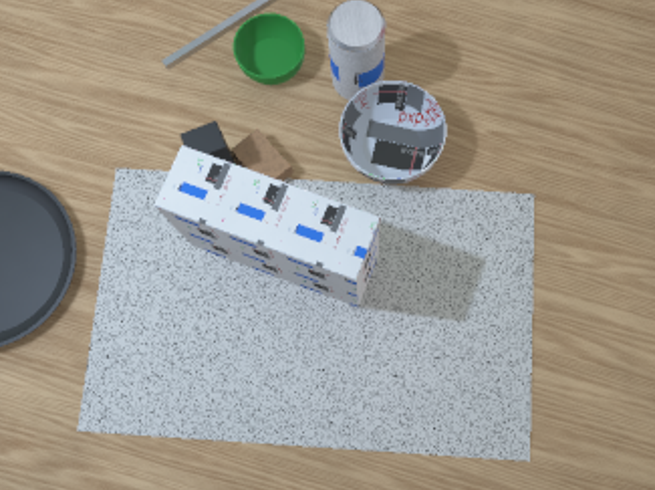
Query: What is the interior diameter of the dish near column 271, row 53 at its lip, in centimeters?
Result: About 8.5 cm.
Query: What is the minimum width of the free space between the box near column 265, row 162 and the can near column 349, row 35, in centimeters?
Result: About 11.3 cm.
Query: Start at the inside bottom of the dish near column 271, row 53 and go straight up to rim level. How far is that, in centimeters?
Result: About 3.4 cm.
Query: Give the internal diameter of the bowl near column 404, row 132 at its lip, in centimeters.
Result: About 12.4 cm.
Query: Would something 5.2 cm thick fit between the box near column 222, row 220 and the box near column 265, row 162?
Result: Nope.
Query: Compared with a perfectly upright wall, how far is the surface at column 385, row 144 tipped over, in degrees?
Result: About 90°.
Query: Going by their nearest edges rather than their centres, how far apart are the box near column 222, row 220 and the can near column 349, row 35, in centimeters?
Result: About 17.8 cm.
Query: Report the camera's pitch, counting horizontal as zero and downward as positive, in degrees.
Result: About 74°.
